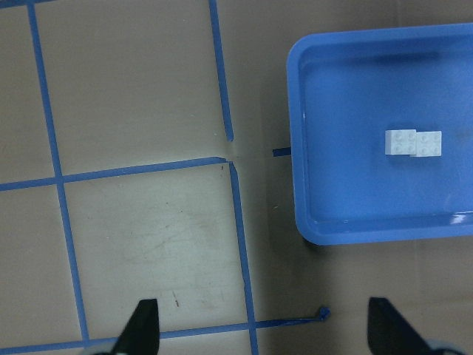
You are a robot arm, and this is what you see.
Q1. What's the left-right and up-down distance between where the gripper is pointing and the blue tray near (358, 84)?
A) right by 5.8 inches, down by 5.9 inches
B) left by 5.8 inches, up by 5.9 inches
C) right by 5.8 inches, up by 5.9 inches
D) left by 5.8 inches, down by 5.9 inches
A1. C)

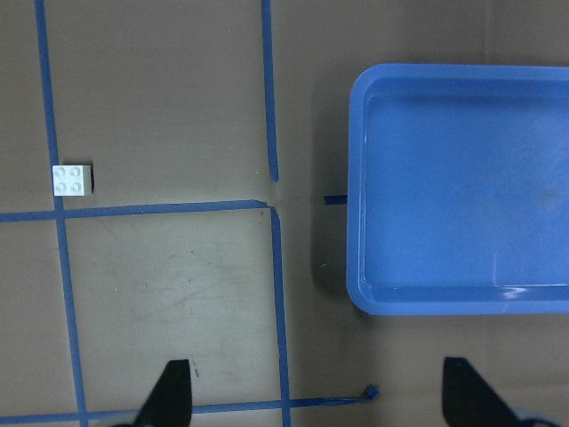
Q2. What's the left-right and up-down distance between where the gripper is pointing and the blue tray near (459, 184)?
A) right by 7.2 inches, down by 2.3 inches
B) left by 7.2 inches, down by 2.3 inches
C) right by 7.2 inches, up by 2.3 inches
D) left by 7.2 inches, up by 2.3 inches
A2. C)

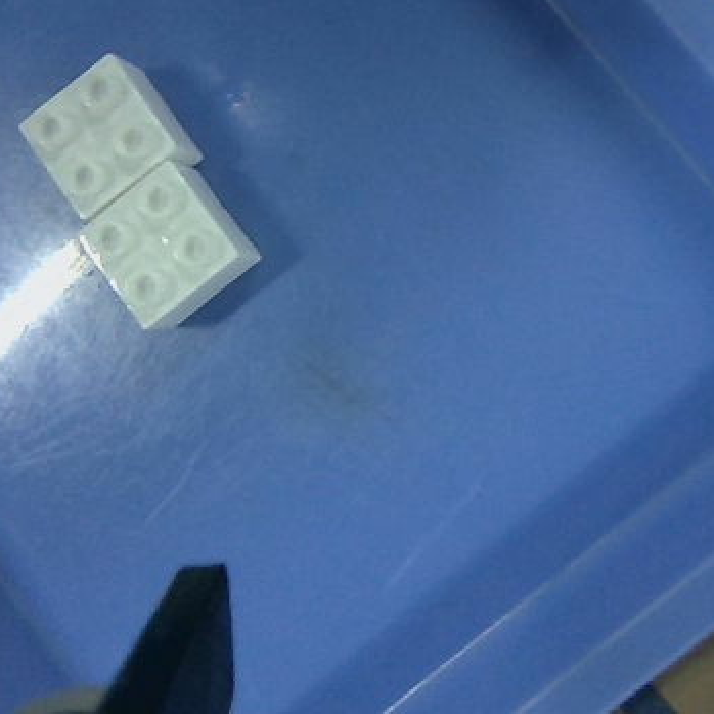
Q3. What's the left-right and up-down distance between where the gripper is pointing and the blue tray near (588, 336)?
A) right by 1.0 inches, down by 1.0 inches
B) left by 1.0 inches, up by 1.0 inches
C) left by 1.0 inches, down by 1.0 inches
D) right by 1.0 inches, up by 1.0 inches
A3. D)

